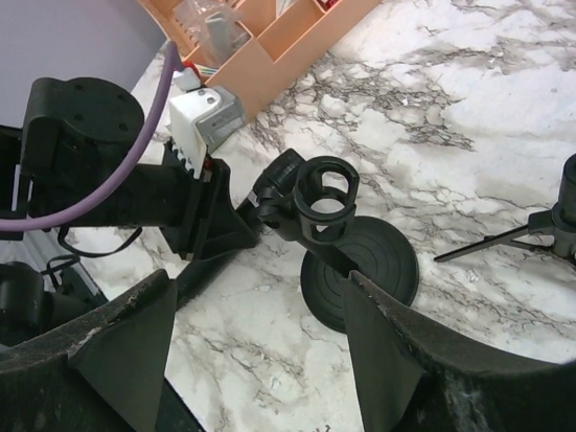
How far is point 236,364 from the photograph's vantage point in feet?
1.385

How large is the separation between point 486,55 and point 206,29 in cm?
28.1

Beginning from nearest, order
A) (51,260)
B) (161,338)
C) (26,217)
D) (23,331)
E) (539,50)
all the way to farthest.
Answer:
(161,338) < (26,217) < (539,50) < (23,331) < (51,260)

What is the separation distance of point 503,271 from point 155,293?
305mm

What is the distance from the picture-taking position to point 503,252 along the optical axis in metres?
0.342

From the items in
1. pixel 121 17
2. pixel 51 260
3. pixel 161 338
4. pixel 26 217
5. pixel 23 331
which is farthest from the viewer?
pixel 121 17

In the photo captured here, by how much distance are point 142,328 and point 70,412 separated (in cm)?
3.9

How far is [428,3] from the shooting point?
0.465 m

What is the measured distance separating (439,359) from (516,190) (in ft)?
1.100

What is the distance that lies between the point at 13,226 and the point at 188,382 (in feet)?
0.890

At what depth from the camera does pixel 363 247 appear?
382 mm

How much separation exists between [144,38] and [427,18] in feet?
1.637

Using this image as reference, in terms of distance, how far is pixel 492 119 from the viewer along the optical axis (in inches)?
15.16

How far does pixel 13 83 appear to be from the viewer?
2.031 ft

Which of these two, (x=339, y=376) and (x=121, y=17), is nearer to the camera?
(x=339, y=376)

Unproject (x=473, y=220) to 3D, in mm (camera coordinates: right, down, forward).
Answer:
(161, 4, 362)

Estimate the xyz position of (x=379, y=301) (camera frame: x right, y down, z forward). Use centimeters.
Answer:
(2.4, 2.2, 10.7)

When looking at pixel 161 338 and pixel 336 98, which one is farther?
pixel 336 98

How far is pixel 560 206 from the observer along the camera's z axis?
0.759 feet

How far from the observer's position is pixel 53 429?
6.6 centimetres

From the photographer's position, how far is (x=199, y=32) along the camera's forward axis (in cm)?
42.0

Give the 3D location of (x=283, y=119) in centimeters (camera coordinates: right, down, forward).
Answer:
(-0.6, -11.8, 50.9)
